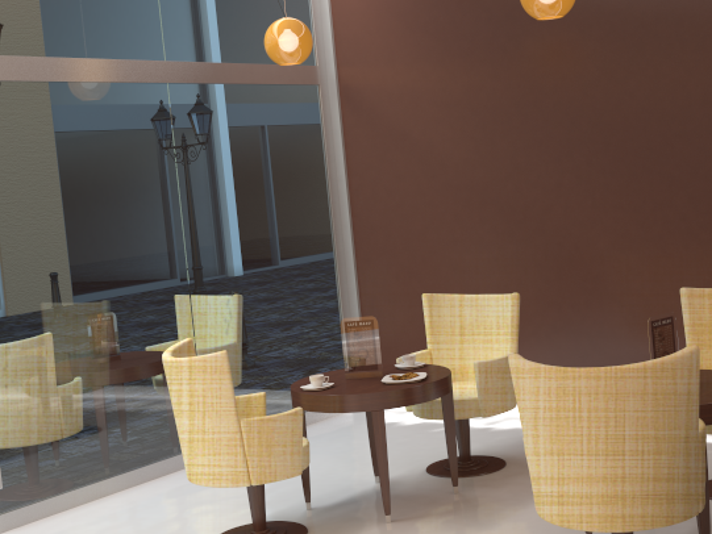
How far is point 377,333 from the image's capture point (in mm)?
6329

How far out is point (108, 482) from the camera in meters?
7.14

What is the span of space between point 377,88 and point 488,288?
5.66 feet

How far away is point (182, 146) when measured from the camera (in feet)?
25.3

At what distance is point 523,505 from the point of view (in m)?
6.03

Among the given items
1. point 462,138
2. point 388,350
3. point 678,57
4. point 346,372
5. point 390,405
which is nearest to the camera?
point 390,405

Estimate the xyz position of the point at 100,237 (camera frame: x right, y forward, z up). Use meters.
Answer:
(-1.55, 7.16, 0.18)

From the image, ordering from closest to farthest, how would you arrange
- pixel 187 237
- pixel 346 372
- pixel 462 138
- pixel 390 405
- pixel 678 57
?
pixel 390 405, pixel 346 372, pixel 678 57, pixel 187 237, pixel 462 138

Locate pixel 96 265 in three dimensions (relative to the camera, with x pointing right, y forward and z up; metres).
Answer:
(-1.57, 7.13, 0.01)

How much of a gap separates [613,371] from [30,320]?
376 cm

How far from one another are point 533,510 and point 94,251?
3.06m

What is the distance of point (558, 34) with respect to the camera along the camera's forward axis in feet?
25.1

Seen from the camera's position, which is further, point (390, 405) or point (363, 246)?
point (363, 246)

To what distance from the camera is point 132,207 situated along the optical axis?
736 cm

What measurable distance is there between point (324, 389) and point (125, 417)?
1720mm

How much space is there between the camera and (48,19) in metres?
6.90

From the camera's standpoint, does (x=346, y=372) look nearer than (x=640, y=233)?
Yes

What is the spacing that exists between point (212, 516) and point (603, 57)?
148 inches

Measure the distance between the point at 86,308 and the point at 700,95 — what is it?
3.93 metres

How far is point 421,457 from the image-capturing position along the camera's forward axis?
7288mm

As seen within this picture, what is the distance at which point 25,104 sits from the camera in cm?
676

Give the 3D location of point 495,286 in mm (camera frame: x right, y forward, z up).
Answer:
(987, 8221, -134)

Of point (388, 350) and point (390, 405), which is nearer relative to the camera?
point (390, 405)
